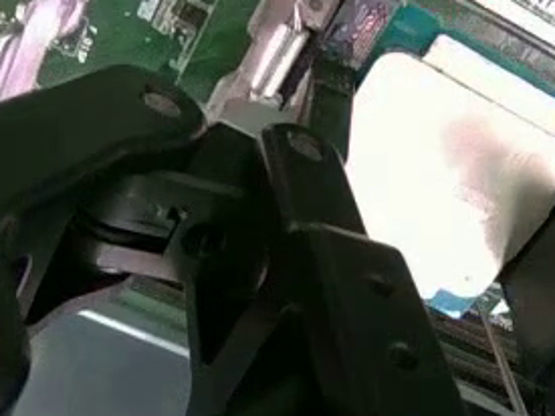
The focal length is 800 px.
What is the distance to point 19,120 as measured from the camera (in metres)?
0.093

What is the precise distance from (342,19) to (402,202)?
0.178 ft

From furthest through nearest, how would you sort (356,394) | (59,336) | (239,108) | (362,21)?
(59,336)
(362,21)
(239,108)
(356,394)

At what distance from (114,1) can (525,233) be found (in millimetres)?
106

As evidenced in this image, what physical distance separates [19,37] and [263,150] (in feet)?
0.157

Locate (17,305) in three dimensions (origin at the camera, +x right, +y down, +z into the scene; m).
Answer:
(-0.022, 0.008, 0.071)

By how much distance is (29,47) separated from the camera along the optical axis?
5.25 inches

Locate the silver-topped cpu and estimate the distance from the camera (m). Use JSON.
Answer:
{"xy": [449, 170], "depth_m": 0.142}

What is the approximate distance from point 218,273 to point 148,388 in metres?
0.121

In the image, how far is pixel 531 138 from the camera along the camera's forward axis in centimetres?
13.6

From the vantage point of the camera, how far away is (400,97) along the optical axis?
0.135m

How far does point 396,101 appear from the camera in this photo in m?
0.136

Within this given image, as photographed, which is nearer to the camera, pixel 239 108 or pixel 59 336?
pixel 239 108

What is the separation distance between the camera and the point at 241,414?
0.074m

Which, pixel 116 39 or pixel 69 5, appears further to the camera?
pixel 116 39

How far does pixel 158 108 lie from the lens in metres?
0.107

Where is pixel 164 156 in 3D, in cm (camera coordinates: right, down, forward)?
(-1.4, -0.6, 10.3)

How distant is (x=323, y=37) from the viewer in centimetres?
18.2
